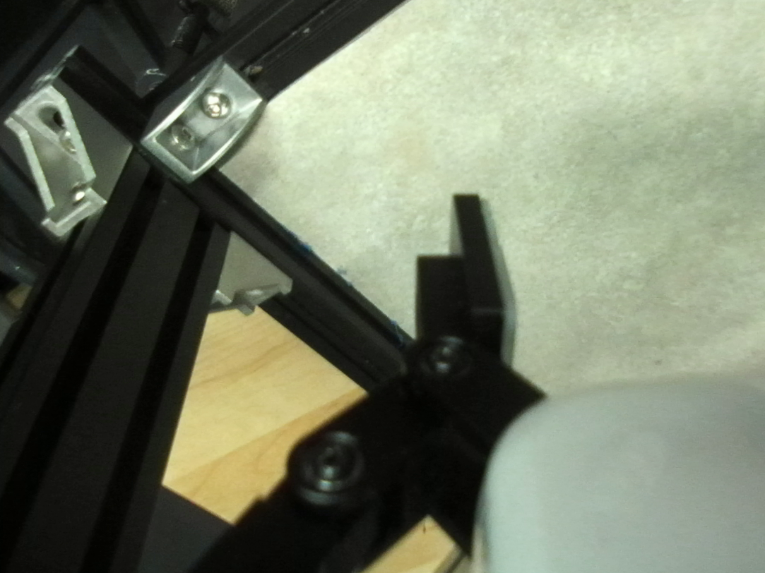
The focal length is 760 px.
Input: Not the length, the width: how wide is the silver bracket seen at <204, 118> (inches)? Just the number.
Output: 0.9
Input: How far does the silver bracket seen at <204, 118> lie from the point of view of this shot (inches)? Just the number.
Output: 8.9
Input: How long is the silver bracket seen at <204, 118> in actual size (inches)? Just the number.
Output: 1.4
